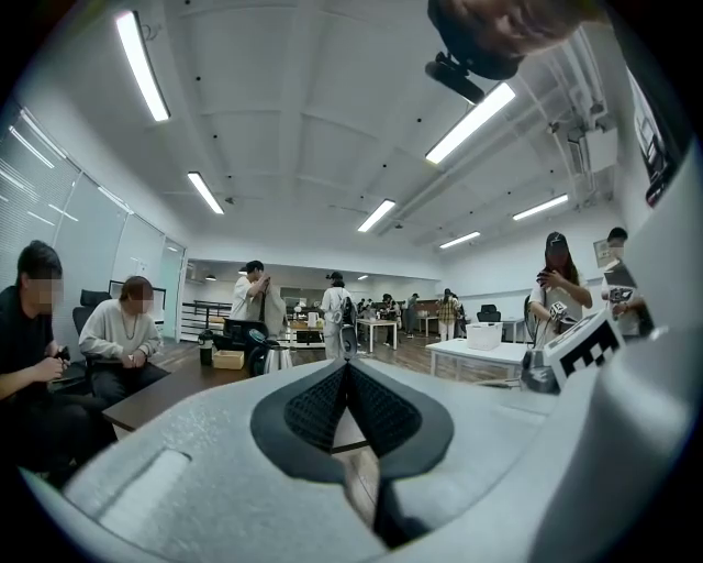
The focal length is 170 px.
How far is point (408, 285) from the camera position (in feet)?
20.128

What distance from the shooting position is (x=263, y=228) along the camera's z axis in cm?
400.7

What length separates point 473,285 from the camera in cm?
465.8

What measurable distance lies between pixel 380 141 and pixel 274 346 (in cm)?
305.5

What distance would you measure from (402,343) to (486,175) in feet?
15.444

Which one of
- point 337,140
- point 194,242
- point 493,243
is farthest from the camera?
point 493,243

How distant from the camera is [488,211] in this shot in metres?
3.221

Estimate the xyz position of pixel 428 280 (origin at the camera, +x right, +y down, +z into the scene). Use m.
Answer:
(3.174, 0.103, 6.114)

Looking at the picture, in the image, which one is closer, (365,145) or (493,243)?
(365,145)

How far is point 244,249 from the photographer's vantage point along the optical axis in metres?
3.776

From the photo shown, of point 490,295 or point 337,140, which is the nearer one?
point 337,140

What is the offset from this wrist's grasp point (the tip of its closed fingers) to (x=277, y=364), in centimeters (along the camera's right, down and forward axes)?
(-30.3, 30.8, 50.9)

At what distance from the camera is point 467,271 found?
4.891 meters

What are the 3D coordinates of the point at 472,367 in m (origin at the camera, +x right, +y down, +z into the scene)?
(2.316, 1.662, 2.426)

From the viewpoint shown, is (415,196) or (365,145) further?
(415,196)

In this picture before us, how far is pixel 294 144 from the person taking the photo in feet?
7.459

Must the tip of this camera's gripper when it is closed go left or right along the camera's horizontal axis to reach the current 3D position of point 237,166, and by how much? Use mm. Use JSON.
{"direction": "left", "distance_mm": 2152}

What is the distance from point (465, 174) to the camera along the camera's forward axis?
2299 mm

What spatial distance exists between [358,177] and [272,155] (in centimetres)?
168.6

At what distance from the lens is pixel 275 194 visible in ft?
11.296

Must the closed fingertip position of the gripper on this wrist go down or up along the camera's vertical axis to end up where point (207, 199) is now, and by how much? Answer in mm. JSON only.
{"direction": "up", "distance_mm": 1356}

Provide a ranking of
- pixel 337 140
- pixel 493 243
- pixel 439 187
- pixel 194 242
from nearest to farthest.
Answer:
pixel 337 140 < pixel 439 187 < pixel 194 242 < pixel 493 243

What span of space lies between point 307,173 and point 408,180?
204.5 cm

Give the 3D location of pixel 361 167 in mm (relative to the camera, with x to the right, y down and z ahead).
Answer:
(264, -2090, 2785)

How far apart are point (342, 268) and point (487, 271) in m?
4.502

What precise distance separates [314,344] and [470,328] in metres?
3.749

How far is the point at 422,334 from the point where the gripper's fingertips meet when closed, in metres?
6.970
